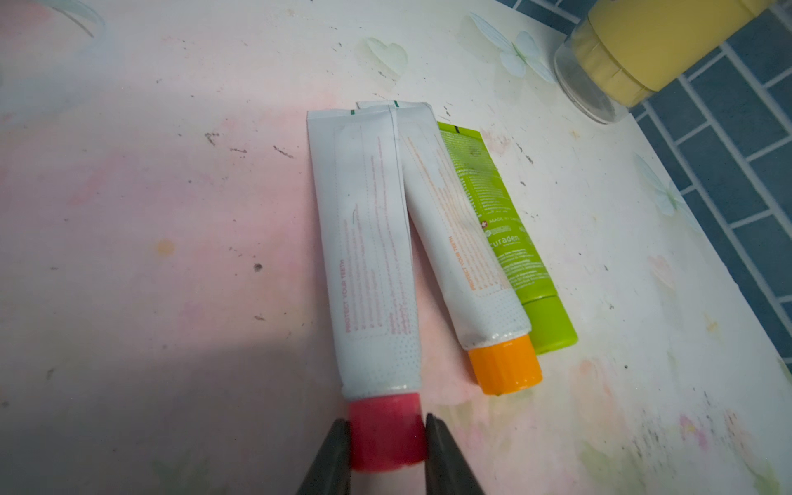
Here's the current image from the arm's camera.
(1) How far from the toothpaste tube at column 368, row 257 is the red cap at column 383, row 433? Tell me briefly.
Solution: Somewhere around 5.7 cm.
(2) How do the red cap at column 383, row 433 and the green tube at column 506, row 241 compare, which is closer to the camera? Tell me briefly.
Solution: The red cap is closer.
(3) Let me know the depth of the toothpaste tube at column 368, row 257. Tell me briefly.
Solution: The depth is 11.2 cm.
(4) What distance is the orange cap at column 506, row 366 from the camera at? Tell me briefly.
Solution: I'd say 11.6 cm.
(5) How long is the orange cap at column 506, row 366 physically? Tell me briefly.
Solution: About 2.7 cm.
